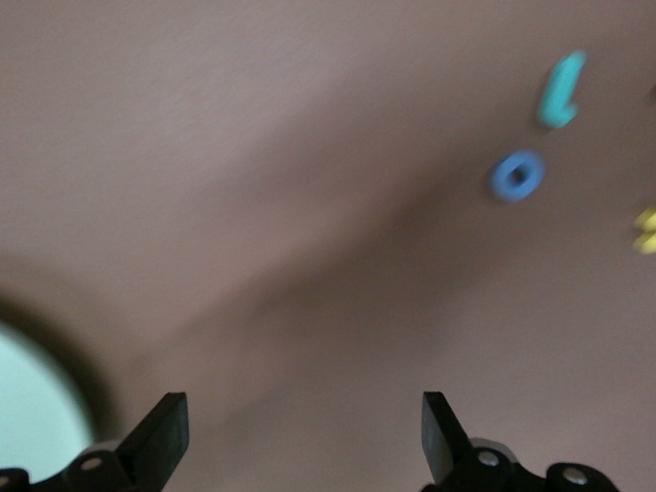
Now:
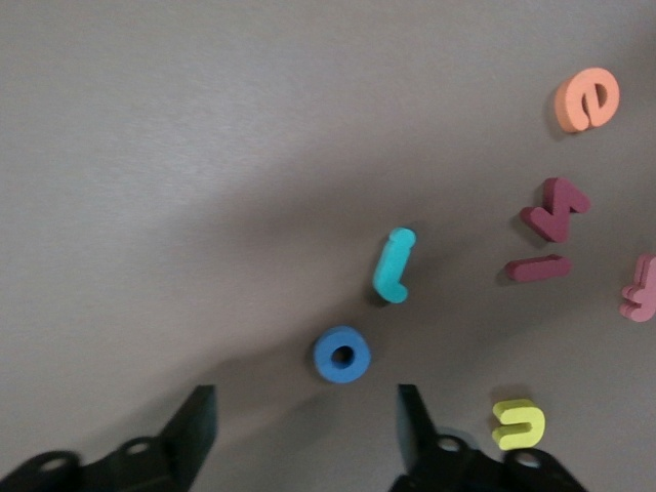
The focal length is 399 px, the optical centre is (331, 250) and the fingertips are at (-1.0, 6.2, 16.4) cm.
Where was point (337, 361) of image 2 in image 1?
[513, 181]
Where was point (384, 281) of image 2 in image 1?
[549, 110]
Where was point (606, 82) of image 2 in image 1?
out of view
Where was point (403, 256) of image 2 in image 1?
[568, 81]
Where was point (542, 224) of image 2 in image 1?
out of view
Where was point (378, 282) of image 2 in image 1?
[543, 113]
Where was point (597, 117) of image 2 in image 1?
out of view
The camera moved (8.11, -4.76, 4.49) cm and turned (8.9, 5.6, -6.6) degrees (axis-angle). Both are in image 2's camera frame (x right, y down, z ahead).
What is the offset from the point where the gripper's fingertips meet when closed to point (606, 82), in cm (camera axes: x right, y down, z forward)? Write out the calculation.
In image 1: out of view, so can't triangulate
Depth by eye ≈ 17.1 cm
Right of the camera ≈ 11.9 cm
Down from the camera ≈ -7.3 cm
Offset = (right, down, depth) - fingertips = (11.9, -7.3, 17.1) - (-1.0, 6.2, 16.4) = (12.9, -13.5, 0.7) cm
Between the fingers? no
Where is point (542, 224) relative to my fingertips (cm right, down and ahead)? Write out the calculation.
In image 1: out of view, so can't triangulate
Depth by eye ≈ 18.0 cm
Right of the camera = (x - centre x) * depth / focal length = (542 - 331) * 18.0 / 399 = 9.5 cm
Down from the camera = (y - centre y) * depth / focal length = (224 - 250) * 18.0 / 399 = -1.2 cm
Offset = (right, down, depth) - fingertips = (9.5, -1.2, 18.0) - (-1.0, 6.2, 16.4) = (10.5, -7.4, 1.6) cm
Between the fingers? no
